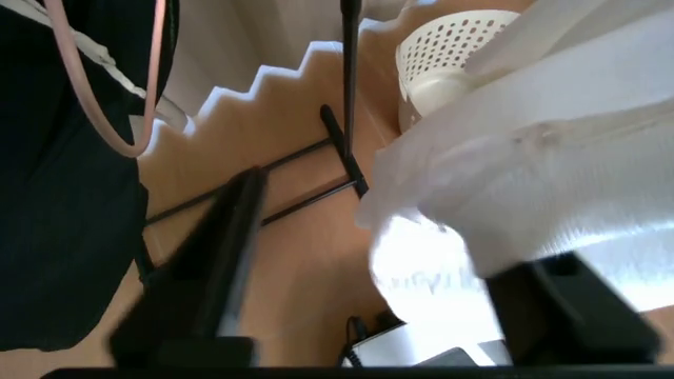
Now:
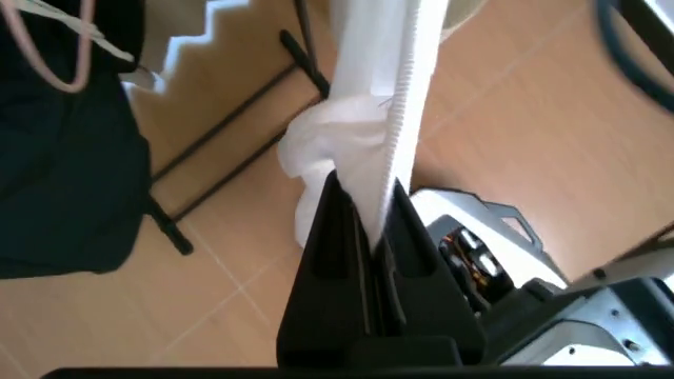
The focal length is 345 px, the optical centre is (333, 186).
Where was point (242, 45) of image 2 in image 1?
[281, 111]
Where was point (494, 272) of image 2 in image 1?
out of view
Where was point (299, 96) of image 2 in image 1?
[322, 174]
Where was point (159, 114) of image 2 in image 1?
[179, 156]
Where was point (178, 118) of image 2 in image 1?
[196, 165]
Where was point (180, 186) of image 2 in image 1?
[175, 235]
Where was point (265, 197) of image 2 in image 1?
[261, 269]
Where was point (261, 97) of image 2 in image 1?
[286, 164]
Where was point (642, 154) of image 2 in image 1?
out of view
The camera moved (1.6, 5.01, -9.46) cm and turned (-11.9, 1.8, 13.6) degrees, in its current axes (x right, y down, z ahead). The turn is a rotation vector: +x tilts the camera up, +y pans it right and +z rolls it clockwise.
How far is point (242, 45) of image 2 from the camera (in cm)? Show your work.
Same point in image 1: (281, 111)
Lens distortion: small
With the camera's turn undone = (281, 111) rotated by (11.9, -1.8, -13.6) degrees = (240, 48)
Parallax in y = 48 - 45 = 3 px, too small to triangulate
Estimated depth ≈ 123.7 cm
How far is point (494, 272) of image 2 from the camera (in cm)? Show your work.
Same point in image 1: out of view, so can't triangulate
Estimated depth ≈ 101.6 cm
